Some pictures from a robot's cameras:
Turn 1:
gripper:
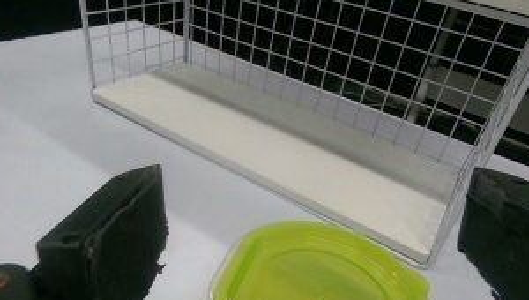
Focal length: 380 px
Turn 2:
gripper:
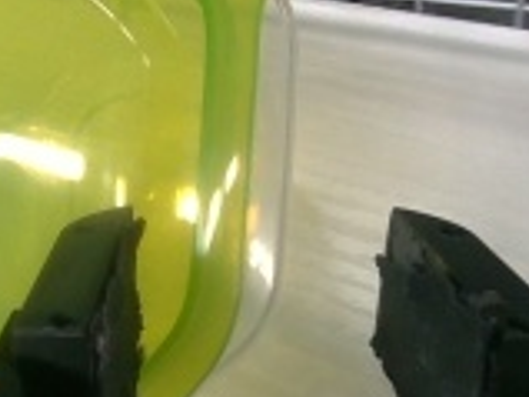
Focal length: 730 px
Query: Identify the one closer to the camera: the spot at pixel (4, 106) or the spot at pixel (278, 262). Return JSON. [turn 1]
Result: {"answer": "spot at pixel (278, 262)"}
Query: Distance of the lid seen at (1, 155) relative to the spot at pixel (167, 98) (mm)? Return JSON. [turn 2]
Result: {"answer_mm": 34}
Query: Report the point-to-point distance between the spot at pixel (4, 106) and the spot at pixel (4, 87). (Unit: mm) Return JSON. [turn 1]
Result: {"answer_mm": 48}
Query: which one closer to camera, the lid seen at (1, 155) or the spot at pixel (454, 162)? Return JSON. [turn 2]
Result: {"answer": "lid seen at (1, 155)"}
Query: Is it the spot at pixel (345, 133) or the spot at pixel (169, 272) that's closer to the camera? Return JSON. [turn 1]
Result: {"answer": "spot at pixel (169, 272)"}
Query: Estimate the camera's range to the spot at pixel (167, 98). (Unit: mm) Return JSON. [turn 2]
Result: {"answer_mm": 121}
